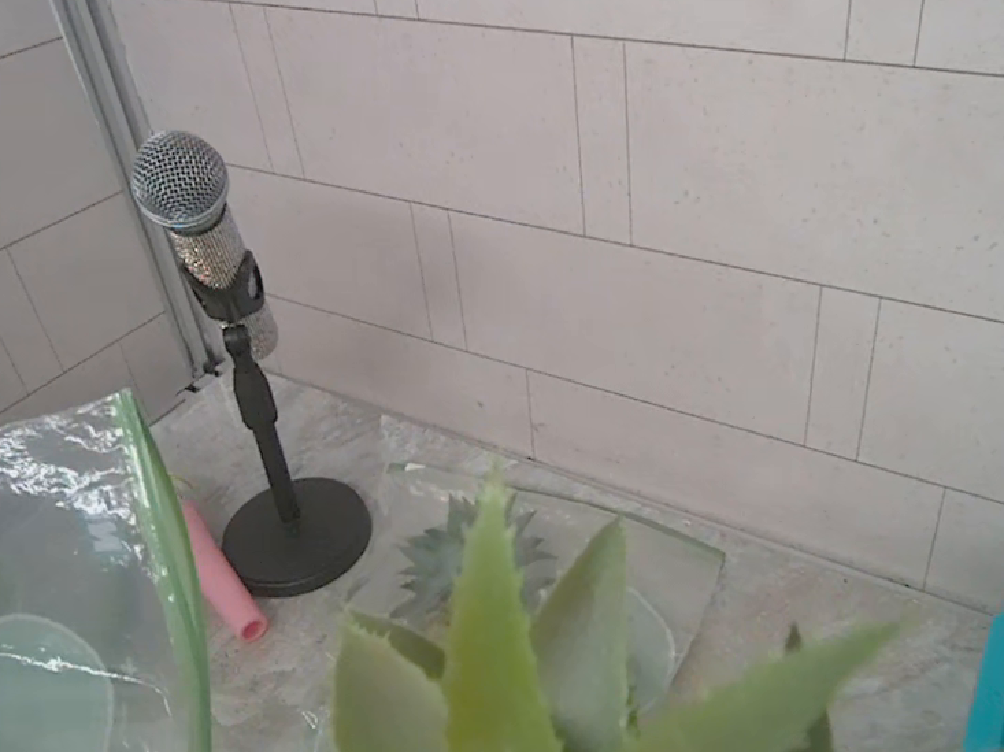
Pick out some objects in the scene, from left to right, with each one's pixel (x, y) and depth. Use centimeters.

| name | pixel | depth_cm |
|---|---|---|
| silver microphone | [180, 182] | 52.0 |
| black microphone stand | [293, 537] | 71.7 |

